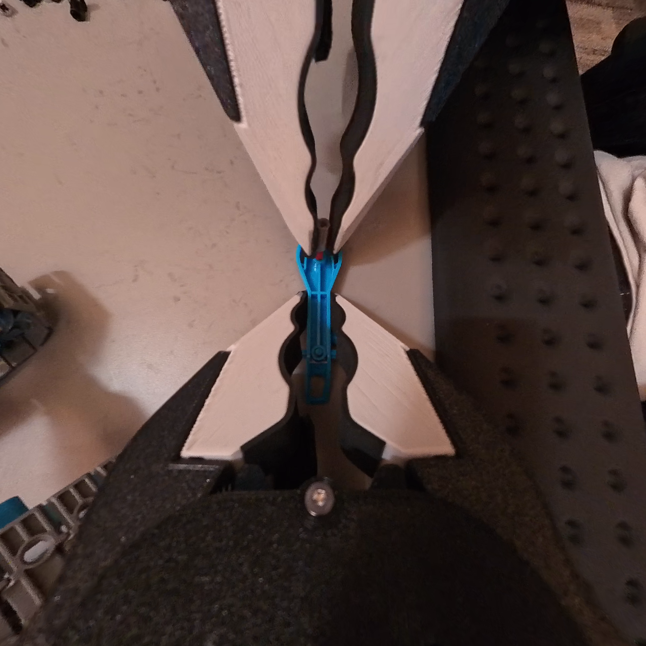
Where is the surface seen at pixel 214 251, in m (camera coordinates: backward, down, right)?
(-0.158, -0.041, -0.063)

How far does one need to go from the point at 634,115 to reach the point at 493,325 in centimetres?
27.0

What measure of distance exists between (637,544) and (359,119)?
209 millimetres

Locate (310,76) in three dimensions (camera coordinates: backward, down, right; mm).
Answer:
(-188, -171, -9)

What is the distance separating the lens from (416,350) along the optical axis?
9.5cm

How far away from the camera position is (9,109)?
170 mm

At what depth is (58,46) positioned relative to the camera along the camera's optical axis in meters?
0.182

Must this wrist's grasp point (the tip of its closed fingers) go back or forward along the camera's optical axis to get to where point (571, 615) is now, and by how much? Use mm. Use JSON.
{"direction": "back", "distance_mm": 112}

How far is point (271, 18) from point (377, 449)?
0.111 metres

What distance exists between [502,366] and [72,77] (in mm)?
314

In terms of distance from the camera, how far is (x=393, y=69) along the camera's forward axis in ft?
0.255

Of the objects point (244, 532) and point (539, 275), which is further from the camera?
point (539, 275)

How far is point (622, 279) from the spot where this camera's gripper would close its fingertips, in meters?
0.227

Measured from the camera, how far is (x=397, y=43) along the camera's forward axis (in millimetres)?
74

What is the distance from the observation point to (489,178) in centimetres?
15.5

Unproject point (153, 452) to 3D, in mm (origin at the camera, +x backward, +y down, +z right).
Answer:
(-63, 30, -39)

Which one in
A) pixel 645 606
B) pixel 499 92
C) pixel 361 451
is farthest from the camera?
pixel 499 92

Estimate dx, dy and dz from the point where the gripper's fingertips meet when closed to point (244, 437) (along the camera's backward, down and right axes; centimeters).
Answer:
(8.6, 4.2, -1.9)

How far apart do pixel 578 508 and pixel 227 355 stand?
0.163 metres

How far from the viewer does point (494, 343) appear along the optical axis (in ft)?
0.441

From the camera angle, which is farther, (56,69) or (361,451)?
(56,69)

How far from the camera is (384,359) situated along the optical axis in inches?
3.57

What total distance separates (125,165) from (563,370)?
0.269m

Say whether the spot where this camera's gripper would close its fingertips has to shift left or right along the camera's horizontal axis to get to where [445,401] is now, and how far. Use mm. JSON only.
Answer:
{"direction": "right", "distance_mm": 35}

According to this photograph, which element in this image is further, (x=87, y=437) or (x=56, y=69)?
(x=56, y=69)

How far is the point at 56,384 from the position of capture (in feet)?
0.453

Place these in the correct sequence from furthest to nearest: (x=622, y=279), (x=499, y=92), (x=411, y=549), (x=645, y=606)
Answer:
1. (x=622, y=279)
2. (x=499, y=92)
3. (x=645, y=606)
4. (x=411, y=549)
